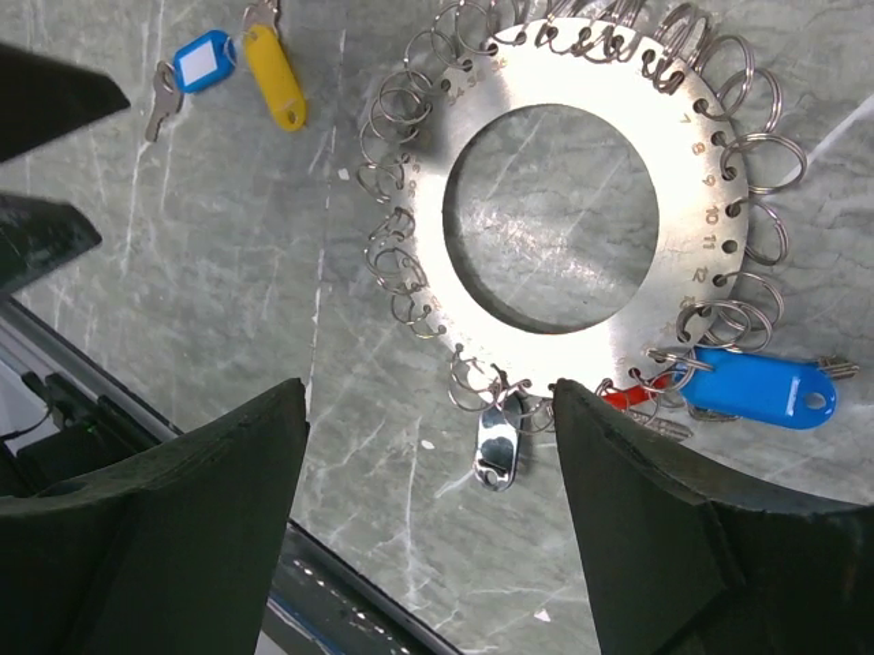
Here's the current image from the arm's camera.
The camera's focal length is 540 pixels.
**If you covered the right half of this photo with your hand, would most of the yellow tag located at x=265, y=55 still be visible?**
yes

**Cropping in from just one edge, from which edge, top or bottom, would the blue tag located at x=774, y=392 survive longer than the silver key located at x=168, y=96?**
top

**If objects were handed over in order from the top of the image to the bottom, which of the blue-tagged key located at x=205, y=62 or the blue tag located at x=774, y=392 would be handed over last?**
the blue tag

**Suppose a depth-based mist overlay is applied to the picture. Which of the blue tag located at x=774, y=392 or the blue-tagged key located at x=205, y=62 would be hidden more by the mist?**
the blue-tagged key

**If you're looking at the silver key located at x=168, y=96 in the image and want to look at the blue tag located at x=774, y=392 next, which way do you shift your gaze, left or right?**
right

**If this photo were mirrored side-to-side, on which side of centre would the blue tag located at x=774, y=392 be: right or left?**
left

